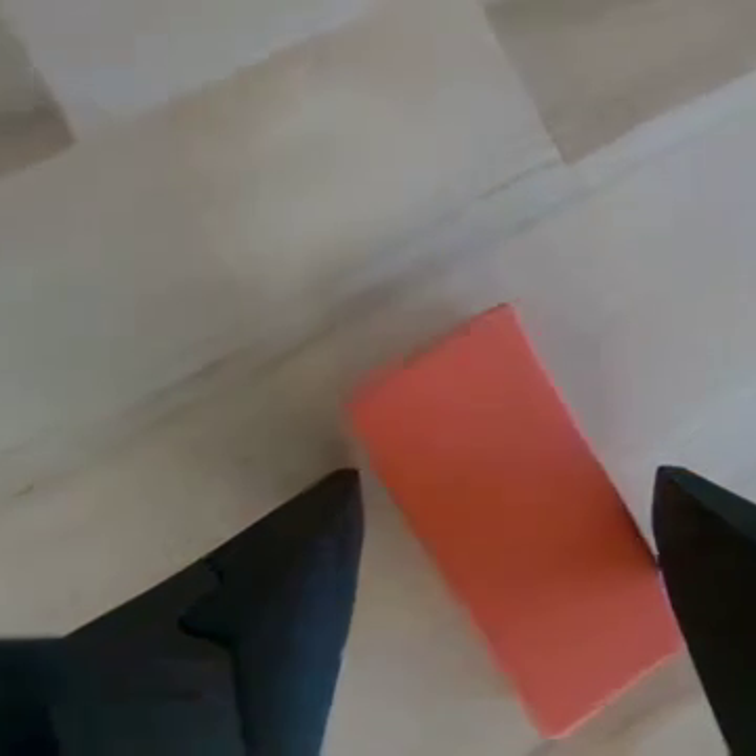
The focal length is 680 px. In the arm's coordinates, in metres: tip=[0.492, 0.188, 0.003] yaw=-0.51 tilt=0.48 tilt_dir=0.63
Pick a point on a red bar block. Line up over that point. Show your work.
Red bar block: at (486, 463)
Going straight down, the gripper lands at: (516, 493)
Offset right in the picture: about -0.007 m
Offset up in the picture: about 0.005 m
Picture right, in the arm's axes = (cos(yaw), sin(yaw)) = (cos(-0.51), sin(-0.51)) = (0.873, -0.488)
Picture up, in the arm's axes = (-sin(yaw), cos(yaw)) = (0.488, 0.873)
Move = offset right * picture right + offset up * picture up = -0.007 * (0.873, -0.488) + 0.005 * (0.488, 0.873) = (-0.004, 0.008) m
Goal = tip + move = (0.492, 0.188) + (-0.004, 0.008) = (0.488, 0.196) m
Length of the move = sqrt((-0.004)^2 + 0.008^2) = 0.009 m
Lined up to begin with (within 0.02 m)? 0.009 < 0.02, so yes
